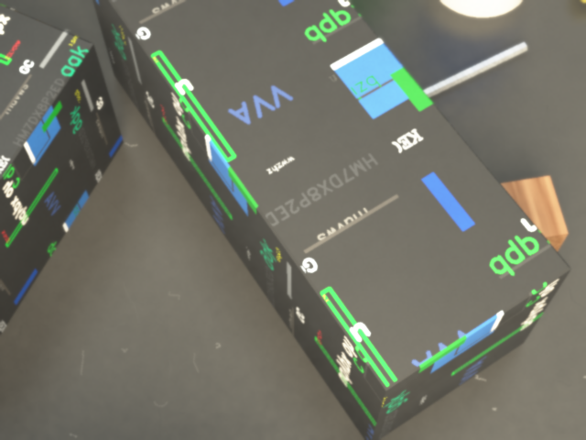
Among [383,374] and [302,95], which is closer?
[383,374]

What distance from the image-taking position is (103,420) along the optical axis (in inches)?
14.61

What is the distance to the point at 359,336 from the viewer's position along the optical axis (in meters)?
0.307

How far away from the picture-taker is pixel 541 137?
16.57 inches

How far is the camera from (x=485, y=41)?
441 mm

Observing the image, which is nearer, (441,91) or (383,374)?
(383,374)

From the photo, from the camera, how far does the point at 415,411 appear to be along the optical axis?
1.188 feet

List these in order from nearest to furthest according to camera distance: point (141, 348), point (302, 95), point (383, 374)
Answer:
1. point (383, 374)
2. point (302, 95)
3. point (141, 348)

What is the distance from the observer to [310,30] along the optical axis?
1.160 ft

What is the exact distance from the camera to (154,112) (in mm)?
395

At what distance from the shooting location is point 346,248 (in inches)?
12.55

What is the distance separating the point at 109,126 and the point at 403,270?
0.144 meters

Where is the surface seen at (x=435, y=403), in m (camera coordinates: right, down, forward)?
(0.052, 0.067, 0.374)

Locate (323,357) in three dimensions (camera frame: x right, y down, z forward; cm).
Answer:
(1.1, 4.7, 35.4)

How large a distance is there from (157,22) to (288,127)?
0.062m

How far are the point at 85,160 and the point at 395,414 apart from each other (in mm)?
151

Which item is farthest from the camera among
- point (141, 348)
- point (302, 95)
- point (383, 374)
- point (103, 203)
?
point (103, 203)

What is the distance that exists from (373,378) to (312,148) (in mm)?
77

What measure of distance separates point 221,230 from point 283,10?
92mm

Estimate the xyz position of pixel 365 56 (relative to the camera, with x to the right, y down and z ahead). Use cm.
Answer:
(2.5, -5.6, 34.9)

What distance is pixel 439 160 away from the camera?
0.332m

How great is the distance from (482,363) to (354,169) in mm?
88

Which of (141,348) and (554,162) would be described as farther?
(554,162)
